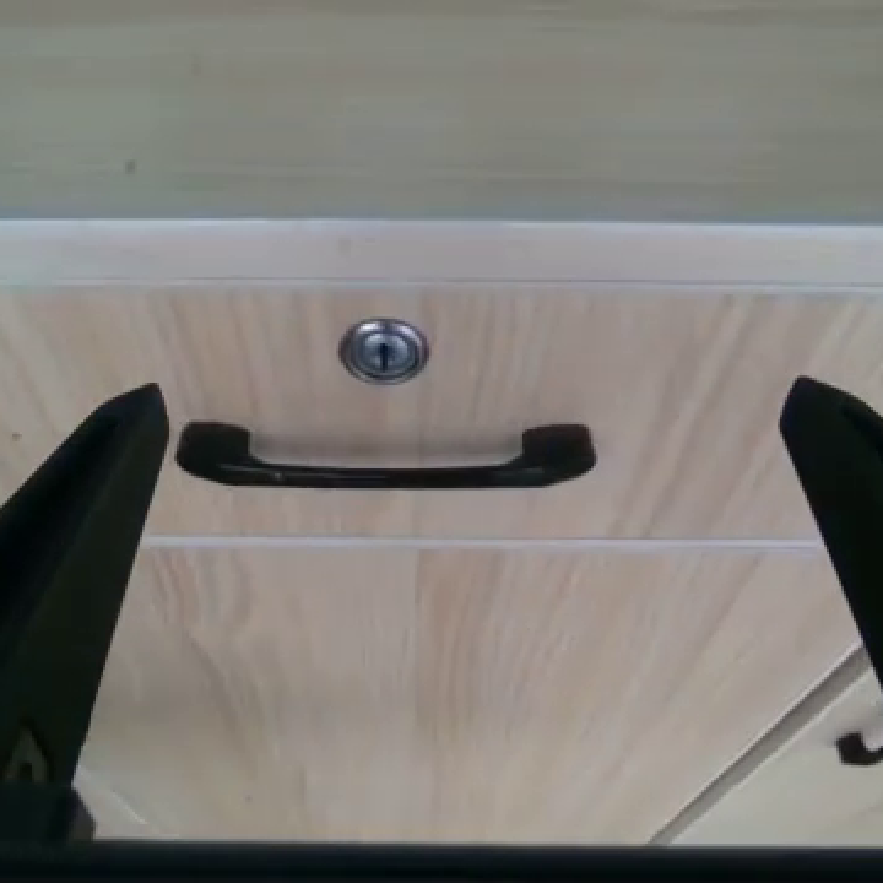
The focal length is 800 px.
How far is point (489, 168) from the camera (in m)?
0.212
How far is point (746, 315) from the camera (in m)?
0.221
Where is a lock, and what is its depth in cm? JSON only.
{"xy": [383, 351], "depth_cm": 22.9}
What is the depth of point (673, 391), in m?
0.247
